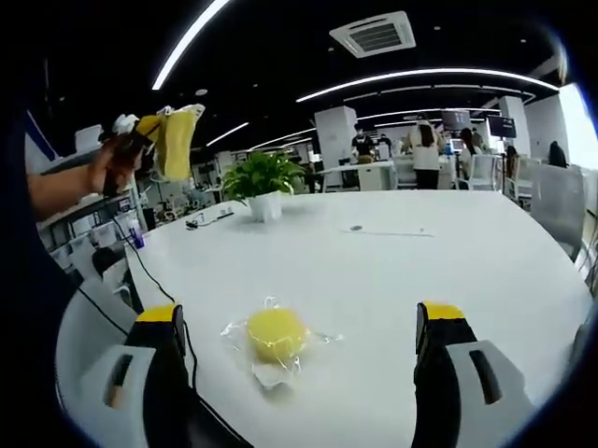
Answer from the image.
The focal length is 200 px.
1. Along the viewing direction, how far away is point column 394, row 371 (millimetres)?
159 millimetres, roughly.
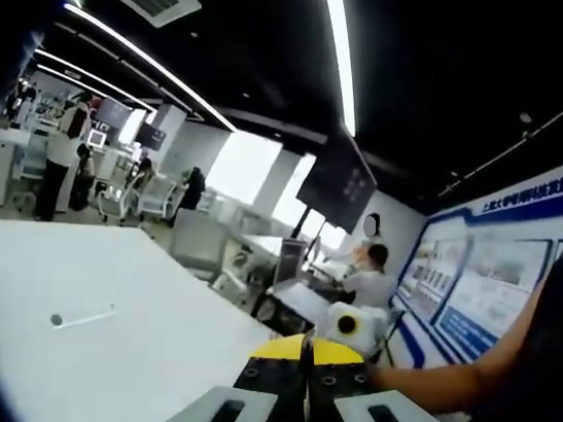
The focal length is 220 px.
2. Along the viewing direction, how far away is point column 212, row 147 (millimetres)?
5709 millimetres, roughly.
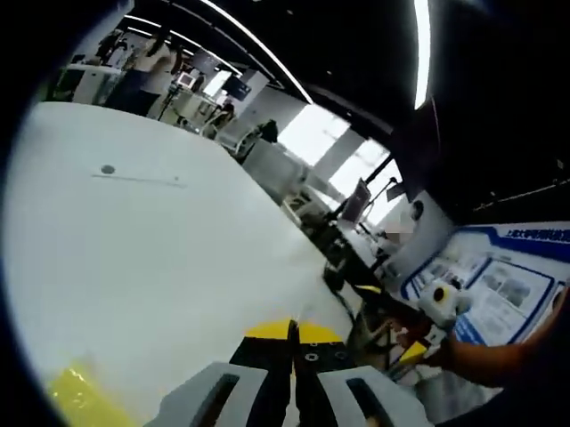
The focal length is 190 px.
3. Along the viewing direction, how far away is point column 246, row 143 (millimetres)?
3377 millimetres, roughly.
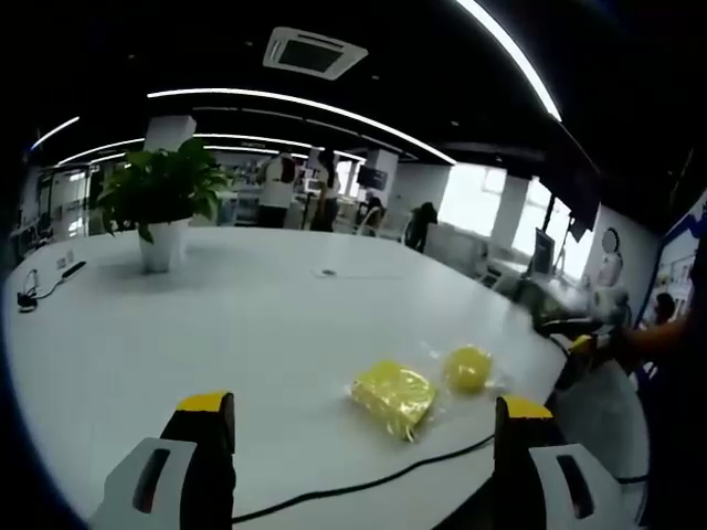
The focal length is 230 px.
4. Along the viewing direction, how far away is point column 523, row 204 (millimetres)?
3890 millimetres, roughly.
